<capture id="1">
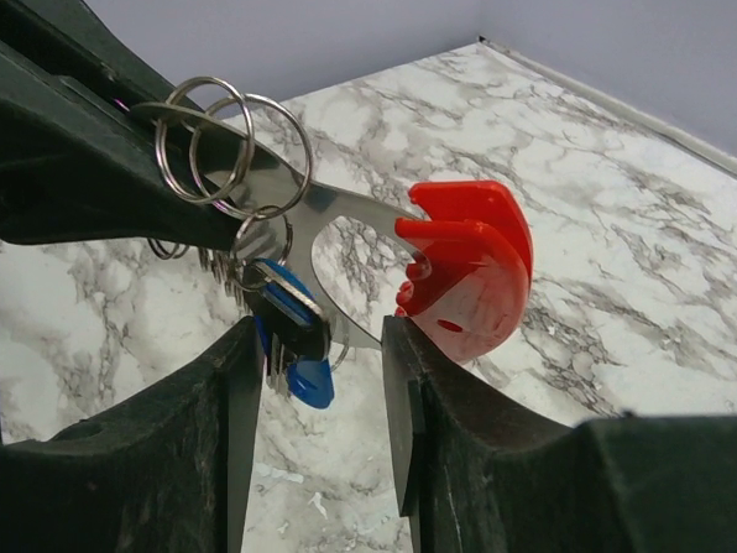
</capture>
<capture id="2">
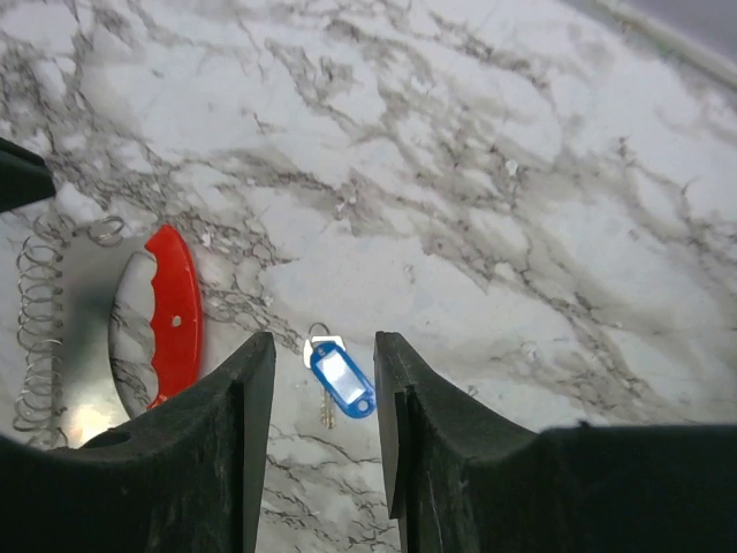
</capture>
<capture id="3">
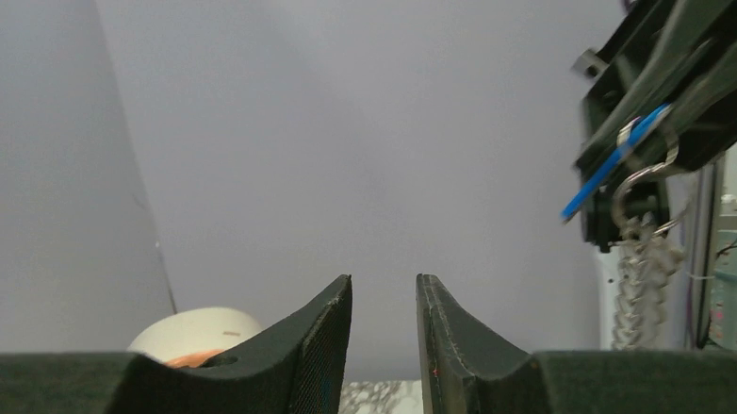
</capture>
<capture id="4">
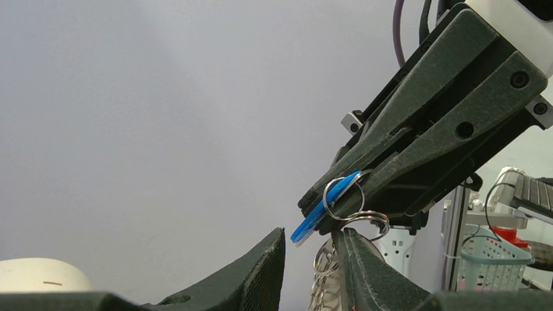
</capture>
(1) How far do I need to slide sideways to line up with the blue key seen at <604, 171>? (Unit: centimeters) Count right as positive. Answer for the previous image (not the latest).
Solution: +7.3
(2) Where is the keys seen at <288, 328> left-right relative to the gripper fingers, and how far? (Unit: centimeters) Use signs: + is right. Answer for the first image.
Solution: -0.8
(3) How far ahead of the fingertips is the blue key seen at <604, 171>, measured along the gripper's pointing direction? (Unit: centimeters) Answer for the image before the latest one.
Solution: 1.7
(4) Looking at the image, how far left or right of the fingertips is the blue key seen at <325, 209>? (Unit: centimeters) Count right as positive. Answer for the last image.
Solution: +0.6
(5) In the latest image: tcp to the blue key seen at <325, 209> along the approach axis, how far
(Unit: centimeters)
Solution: 0.6
